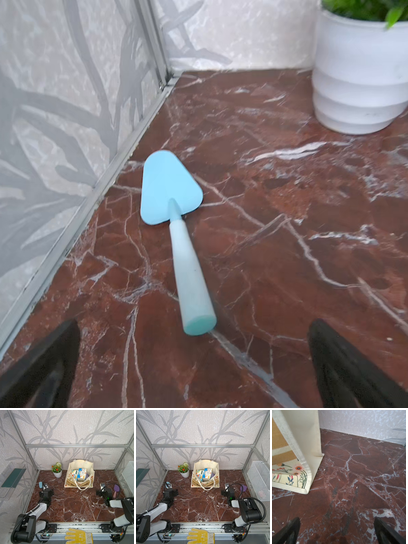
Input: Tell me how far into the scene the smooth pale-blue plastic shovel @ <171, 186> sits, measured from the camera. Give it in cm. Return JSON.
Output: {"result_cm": 26.9}
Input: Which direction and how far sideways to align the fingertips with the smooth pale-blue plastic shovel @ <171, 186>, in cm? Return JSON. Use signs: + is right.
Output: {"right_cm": -2.9}
